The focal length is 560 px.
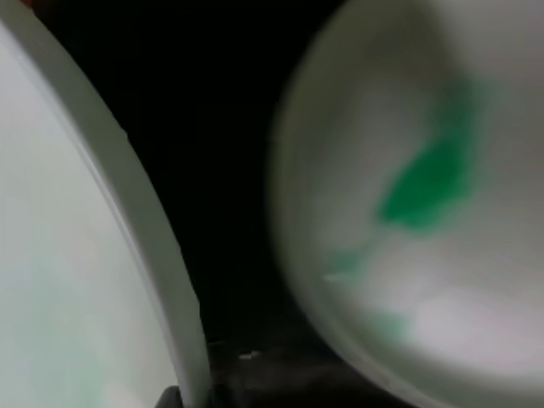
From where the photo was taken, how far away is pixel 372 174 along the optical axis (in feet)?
0.780

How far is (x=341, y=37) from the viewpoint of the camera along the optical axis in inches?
9.06

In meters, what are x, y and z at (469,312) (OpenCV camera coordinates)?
(0.076, 0.043, 0.230)

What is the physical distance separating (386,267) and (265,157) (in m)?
0.069

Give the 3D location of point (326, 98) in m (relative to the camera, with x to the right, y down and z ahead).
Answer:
(0.021, -0.043, 0.235)

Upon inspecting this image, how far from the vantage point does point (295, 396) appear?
0.241m

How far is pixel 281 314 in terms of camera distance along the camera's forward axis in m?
0.245

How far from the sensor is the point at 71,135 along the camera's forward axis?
0.275 feet

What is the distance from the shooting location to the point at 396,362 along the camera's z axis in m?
0.229

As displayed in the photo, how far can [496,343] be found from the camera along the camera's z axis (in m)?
0.227

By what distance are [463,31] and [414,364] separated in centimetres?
13.1

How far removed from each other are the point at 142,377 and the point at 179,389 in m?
0.016

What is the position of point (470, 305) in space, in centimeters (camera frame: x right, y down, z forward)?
(7.7, 4.0, 23.0)

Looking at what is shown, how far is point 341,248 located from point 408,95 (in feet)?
0.219

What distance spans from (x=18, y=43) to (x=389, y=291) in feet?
0.610

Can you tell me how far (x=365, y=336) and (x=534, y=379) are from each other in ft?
0.204

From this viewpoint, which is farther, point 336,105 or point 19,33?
point 336,105

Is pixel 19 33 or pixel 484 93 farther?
pixel 484 93

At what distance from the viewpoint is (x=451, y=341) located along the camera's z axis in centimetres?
22.9

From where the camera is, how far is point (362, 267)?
237 mm

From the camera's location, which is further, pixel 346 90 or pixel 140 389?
pixel 346 90
